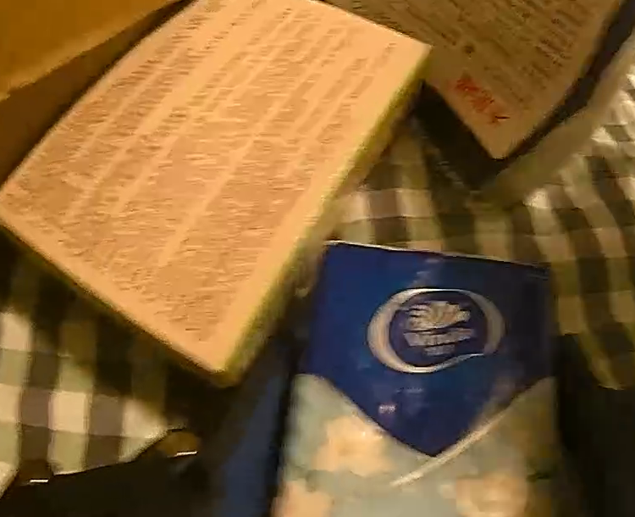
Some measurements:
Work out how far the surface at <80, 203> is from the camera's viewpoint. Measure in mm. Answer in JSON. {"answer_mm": 113}
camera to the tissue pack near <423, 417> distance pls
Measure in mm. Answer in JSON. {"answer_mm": 96}
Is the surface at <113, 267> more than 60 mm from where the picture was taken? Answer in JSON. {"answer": true}
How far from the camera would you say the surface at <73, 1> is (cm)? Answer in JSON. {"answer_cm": 10}
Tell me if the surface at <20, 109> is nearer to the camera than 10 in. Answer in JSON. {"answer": true}
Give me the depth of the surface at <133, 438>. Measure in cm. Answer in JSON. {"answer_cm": 11}
